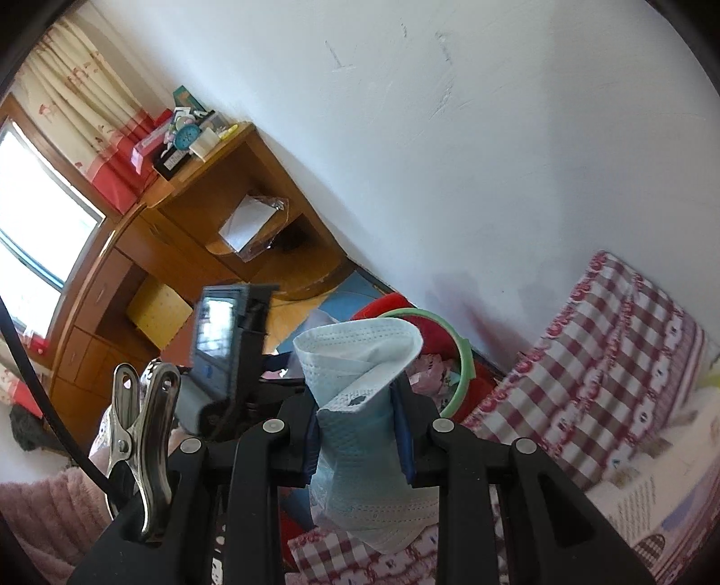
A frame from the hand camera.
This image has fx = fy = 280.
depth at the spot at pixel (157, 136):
76.9 centimetres
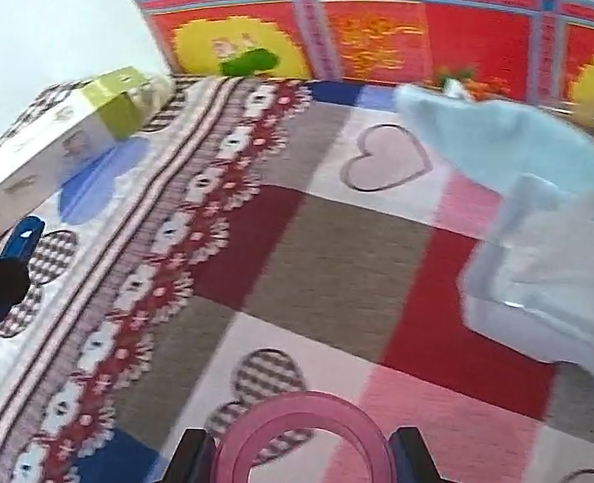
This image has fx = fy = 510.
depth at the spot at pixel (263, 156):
31.3 centimetres
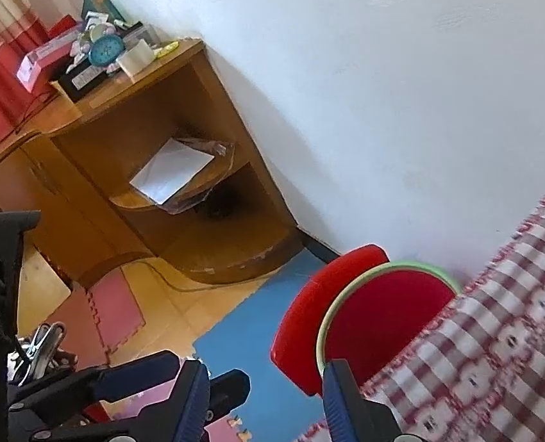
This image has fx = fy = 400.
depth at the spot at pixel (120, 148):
123.3 centimetres
